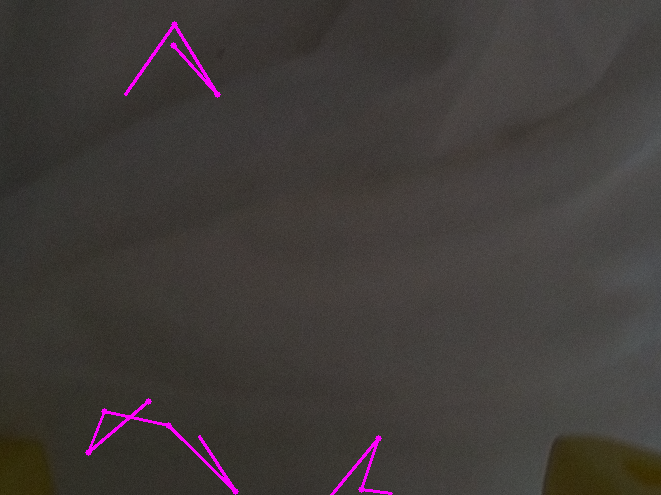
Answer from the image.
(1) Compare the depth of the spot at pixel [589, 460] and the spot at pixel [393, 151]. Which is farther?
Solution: The spot at pixel [393, 151].
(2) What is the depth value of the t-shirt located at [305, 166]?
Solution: 0.117 m.
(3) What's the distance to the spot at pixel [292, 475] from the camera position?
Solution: 0.124 m.
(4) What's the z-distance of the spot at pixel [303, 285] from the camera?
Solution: 0.121 m.
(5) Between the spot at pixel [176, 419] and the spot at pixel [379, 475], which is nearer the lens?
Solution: The spot at pixel [176, 419].
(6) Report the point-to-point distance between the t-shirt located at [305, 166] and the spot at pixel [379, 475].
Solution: 0.054 m.
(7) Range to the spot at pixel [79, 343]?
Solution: 0.100 m.
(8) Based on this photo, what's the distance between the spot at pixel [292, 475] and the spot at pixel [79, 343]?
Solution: 0.042 m.
